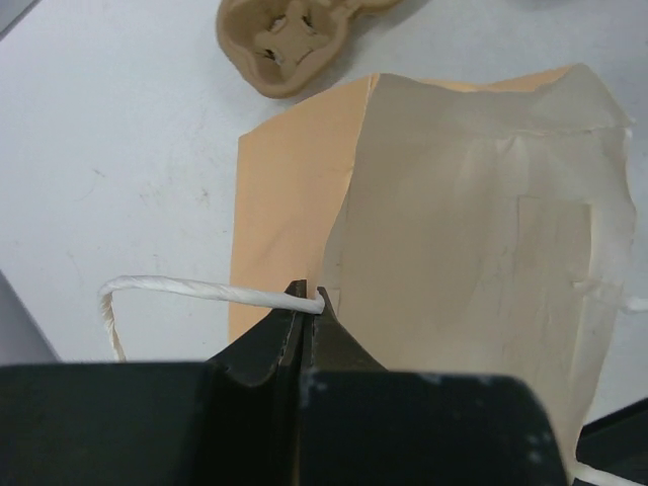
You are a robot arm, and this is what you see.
- Find the distance between the spot at (411, 37) and the spot at (30, 25). Measure in inches. Digits only.
= 16.7
- Which sits closer to the camera, the spot at (248, 15) or the spot at (30, 25), in this frame?
= spot at (248, 15)
- depth from camera for the spot at (494, 59)
Measure in inches. Digits only.
= 14.5
- What is the true 3D distance from the spot at (126, 26) to the spot at (248, 15)? Measure in inches. Digits only.
= 6.4
- Say which is nearer to the lens: the spot at (90, 123) or the spot at (411, 37).
= spot at (411, 37)
- Quick one: depth of the spot at (126, 26)? Measure in inches. Digits only.
= 16.8
- Check: the spot at (62, 293) nearer than 39 inches to camera? Reply YES or NO.
= YES
